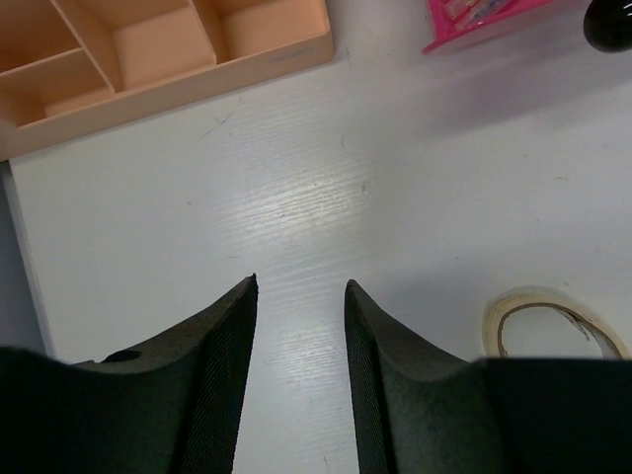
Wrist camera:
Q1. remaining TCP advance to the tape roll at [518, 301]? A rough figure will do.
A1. Around 6 cm forward.

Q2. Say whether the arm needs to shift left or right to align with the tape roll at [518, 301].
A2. I'd say right.

